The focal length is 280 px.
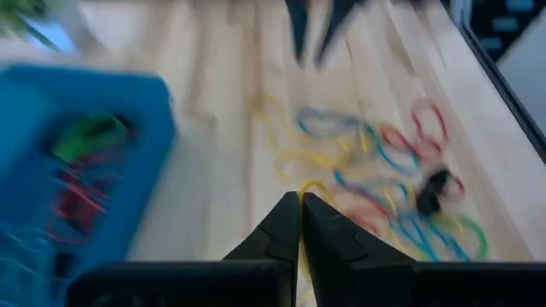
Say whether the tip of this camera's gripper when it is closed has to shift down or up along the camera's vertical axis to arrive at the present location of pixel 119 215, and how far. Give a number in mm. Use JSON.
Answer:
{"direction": "down", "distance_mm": 28}

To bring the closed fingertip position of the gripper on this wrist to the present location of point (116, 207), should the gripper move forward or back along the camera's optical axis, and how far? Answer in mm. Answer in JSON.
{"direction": "forward", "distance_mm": 101}

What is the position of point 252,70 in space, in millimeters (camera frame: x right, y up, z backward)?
(-30, 116, -373)

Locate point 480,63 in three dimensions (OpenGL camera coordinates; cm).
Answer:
(28.8, 13.0, -38.2)

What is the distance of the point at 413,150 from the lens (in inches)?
12.03

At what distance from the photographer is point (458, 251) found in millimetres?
244

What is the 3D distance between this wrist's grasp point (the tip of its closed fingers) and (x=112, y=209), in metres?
0.16

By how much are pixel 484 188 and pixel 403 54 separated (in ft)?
0.70

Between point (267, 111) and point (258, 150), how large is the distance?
0.188ft

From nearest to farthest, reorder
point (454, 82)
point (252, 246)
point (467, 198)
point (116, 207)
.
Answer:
point (252, 246), point (116, 207), point (467, 198), point (454, 82)

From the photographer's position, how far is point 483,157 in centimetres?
30.2

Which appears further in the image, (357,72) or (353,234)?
(357,72)

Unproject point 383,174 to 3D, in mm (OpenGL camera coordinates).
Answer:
(114, -19, -290)

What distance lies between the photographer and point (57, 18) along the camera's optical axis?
0.35 m

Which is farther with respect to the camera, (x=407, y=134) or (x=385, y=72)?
(x=385, y=72)

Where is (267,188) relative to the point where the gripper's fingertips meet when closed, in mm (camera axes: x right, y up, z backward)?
(-18, -13, -173)

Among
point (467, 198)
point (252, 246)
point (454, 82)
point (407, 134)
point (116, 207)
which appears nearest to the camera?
point (252, 246)

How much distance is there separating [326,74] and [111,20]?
349 millimetres

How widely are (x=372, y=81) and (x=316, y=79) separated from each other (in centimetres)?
7.3

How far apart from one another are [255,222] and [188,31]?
1.041 feet

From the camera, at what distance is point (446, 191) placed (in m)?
0.28

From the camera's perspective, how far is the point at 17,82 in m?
0.29

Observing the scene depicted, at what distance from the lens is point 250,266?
3.5 cm

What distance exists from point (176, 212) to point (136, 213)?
3.5 cm

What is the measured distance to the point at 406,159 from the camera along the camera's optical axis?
300 millimetres

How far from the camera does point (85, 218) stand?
25.5 cm

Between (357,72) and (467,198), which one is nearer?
(467,198)
